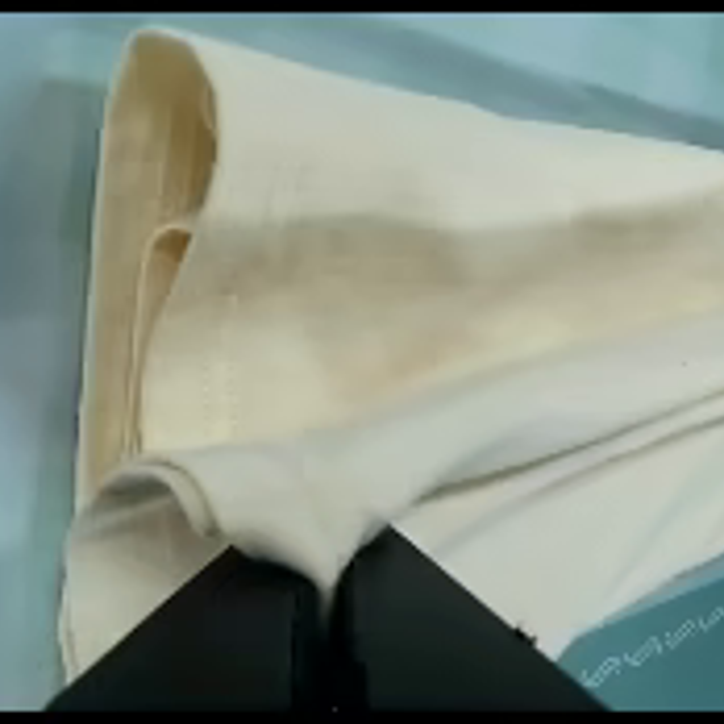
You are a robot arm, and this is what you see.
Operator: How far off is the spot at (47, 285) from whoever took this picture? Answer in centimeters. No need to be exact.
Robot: 17 centimeters
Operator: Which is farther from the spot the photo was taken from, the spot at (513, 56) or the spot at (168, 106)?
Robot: The spot at (513, 56)
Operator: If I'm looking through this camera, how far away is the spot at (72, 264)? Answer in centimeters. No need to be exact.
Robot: 17 centimeters
